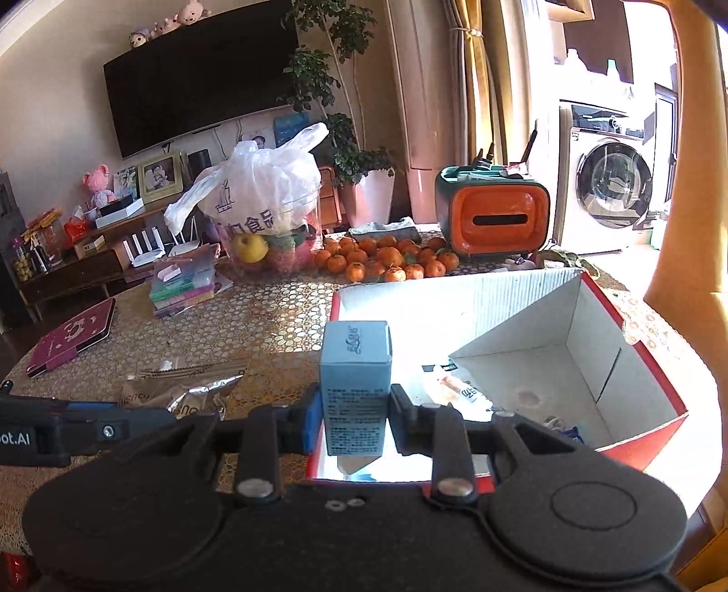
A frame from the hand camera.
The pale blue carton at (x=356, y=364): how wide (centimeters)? approximately 2.6 cm
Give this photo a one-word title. Gripping
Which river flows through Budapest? The Danube
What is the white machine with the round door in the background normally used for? It is normally used for washing clothes.
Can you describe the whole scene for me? A black gripper holds a small pale blue carton over a table, in front of an open box with a white inside and red outside. The table also has a pile of orange fruit, a full plastic bag and some other items. Behind it is a sunny room with a wall-mounted TV, a tall potted plant and a front-loading washing machine.
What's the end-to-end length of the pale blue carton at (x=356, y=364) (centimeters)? approximately 5.9 cm
